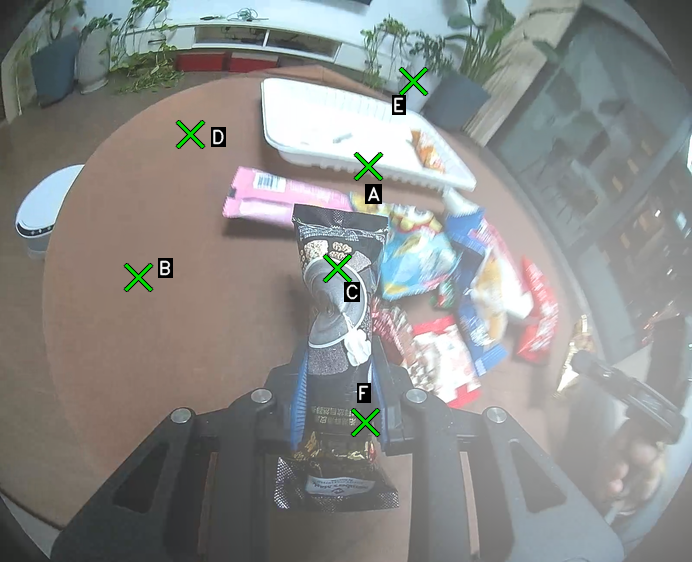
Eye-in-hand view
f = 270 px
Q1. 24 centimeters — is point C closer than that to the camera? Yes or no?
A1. yes

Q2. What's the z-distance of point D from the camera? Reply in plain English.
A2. Estimated at 21.5 centimeters.

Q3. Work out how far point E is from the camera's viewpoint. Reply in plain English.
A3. Depth: 170.2 centimeters.

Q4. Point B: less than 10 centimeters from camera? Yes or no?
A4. no

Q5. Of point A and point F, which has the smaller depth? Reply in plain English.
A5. Point F is nearer.

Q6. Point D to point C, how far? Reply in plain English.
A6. About 24.1 centimeters, straight-line.

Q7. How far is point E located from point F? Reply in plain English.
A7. 245.1 centimeters or so.

